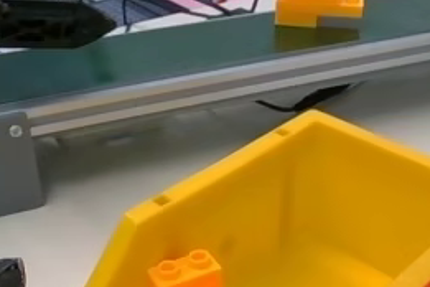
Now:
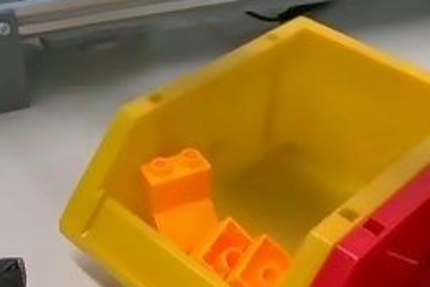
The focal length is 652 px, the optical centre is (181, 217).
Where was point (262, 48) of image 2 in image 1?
[272, 144]
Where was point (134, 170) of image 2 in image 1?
[141, 274]
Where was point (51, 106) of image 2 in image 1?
[65, 205]
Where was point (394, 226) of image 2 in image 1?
out of view
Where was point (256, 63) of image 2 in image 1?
[266, 159]
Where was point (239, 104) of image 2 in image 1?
[251, 201]
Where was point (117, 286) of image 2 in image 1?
out of view
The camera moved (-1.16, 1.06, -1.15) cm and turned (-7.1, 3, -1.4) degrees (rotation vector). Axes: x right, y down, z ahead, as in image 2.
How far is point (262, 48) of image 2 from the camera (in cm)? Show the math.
Same point in image 1: (272, 144)
Lens distortion: small
Without the rotation = (272, 144) rotated by (7.1, -3, 1.4) degrees = (242, 63)
Parallax in x = 242 - 262 = -20 px
Pixels from centre = 242 - 181 = 61 px
Depth = (focal length · move right - pixels from centre · move ahead) / parallax = (652 · (-1.16) - 61 · (-1.15)) / (-20) = (-756.32 - (-70.15)) / (-20) = -686.17 / (-20) = 34.3 cm
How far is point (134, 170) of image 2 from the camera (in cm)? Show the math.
Same point in image 1: (141, 274)
Lens distortion: small
Without the rotation = (141, 274) rotated by (7.1, -3, 1.4) degrees = (106, 192)
Parallax in x = 106 - 134 = -28 px
Pixels from centre = 106 - 181 = -75 px
Depth = (focal length · move right - pixels from centre · move ahead) / parallax = (652 · (-1.16) - (-75) · (-1.15)) / (-28) = (-756.32 - 86.25) / (-28) = -842.57 / (-28) = 30.1 cm
